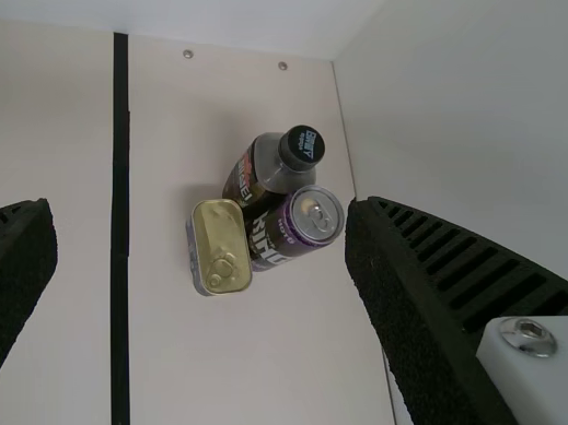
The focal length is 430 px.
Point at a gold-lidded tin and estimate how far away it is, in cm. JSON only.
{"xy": [220, 257], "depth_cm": 44.8}
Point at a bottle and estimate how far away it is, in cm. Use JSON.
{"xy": [278, 162], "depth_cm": 40.3}
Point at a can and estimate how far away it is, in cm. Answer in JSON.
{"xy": [308, 221], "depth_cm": 37.8}
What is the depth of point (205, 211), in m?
0.459
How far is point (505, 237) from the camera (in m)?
0.380
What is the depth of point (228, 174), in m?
0.537
